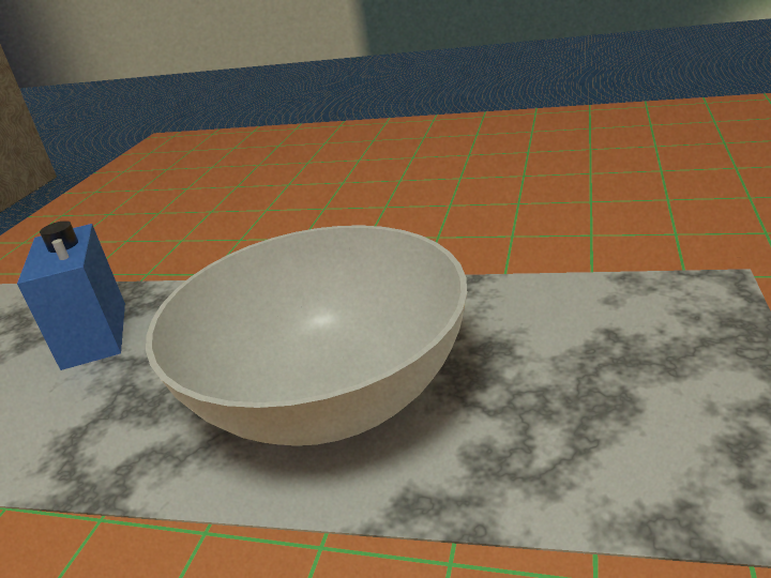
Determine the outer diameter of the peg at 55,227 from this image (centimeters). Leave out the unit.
1.8
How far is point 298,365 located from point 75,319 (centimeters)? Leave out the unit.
14.1
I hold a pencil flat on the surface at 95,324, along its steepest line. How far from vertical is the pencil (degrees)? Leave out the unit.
0
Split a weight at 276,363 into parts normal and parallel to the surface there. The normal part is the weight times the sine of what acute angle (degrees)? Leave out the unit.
78
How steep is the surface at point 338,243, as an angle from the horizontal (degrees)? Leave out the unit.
77
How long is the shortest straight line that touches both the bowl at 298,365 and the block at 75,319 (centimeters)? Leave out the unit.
7.0
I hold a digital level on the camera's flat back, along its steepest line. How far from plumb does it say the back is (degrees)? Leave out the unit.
31
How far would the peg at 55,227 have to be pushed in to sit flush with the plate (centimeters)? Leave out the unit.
1.2
